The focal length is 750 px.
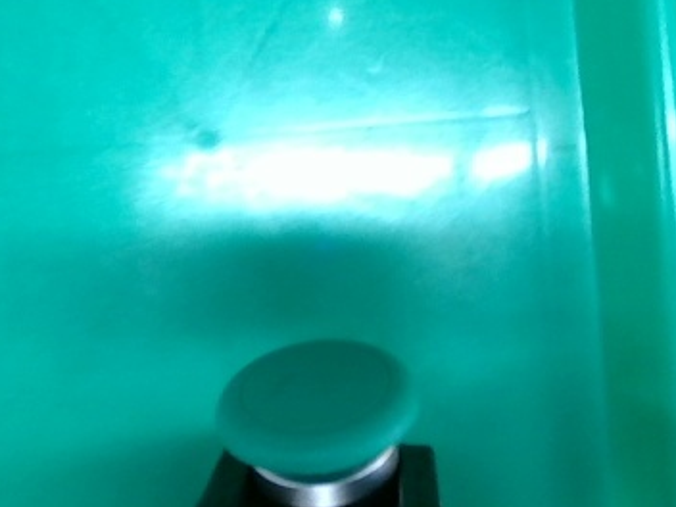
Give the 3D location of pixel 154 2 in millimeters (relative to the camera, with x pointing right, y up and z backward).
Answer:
(-51, 70, -206)

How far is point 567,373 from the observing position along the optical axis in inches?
8.24

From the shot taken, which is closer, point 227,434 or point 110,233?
point 227,434

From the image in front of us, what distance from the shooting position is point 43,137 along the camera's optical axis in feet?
0.681

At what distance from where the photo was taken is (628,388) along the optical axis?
203mm

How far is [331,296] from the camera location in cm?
20.9

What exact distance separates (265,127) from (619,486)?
0.466 ft

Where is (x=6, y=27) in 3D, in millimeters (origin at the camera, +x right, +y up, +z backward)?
(-91, 62, -206)

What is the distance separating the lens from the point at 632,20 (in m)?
0.191

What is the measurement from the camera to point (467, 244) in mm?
208

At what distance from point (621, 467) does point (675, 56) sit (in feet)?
0.374

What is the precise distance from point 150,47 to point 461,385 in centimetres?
12.8

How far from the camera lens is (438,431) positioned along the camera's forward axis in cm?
21.0

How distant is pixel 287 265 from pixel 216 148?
38 mm

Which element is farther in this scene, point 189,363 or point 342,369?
point 189,363

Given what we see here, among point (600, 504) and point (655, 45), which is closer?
point (655, 45)

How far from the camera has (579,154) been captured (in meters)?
0.207

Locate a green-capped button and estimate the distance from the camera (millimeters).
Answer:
[315,421], 138 millimeters
